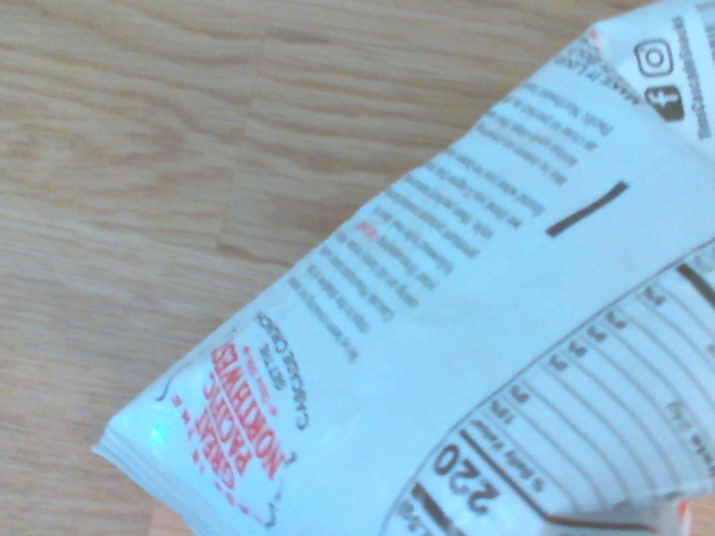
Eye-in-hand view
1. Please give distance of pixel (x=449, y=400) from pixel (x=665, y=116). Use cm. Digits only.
8.3
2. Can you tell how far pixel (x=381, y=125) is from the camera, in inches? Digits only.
8.3
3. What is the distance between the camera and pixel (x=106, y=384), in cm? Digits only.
20.0
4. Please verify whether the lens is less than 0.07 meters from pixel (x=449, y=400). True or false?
false
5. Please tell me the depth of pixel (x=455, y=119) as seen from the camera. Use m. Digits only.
0.212
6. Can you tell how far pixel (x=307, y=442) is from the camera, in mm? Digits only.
143
